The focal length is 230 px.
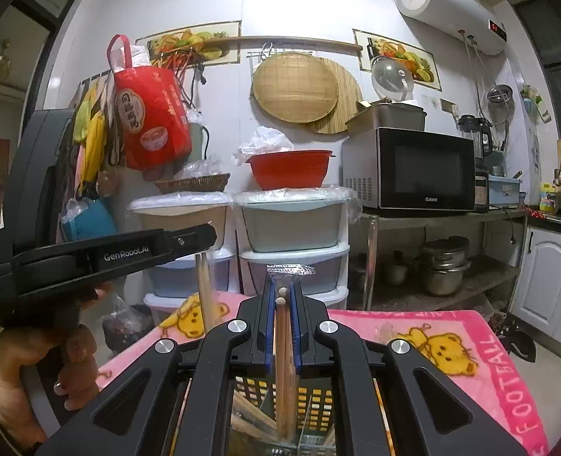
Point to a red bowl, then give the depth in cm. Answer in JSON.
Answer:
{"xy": [289, 171], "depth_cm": 68.4}

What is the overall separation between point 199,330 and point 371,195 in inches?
25.50

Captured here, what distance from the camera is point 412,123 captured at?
64.6cm

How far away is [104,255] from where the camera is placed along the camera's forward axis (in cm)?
7.8

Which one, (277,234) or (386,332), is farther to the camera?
(277,234)

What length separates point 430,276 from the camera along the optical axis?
0.805 meters

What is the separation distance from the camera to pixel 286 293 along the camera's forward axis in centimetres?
12.0

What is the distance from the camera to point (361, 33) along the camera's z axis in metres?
0.891

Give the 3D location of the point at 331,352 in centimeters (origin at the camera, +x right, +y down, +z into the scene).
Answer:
(1.8, 4.4, 7.2)

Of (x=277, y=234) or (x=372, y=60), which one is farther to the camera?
(x=372, y=60)

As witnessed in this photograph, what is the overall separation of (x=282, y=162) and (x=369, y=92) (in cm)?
71.7

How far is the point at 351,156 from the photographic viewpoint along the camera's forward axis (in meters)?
0.871

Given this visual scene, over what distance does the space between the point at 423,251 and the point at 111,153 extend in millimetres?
1489

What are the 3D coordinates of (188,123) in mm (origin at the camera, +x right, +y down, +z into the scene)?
(-369, -415, 818)

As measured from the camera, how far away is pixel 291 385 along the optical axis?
10.2 cm

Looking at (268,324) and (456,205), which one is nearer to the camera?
(268,324)

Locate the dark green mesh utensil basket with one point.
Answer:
(313, 403)

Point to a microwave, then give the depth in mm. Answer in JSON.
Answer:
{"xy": [417, 167], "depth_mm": 635}

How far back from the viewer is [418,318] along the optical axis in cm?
47.5

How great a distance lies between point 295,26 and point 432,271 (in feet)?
4.318
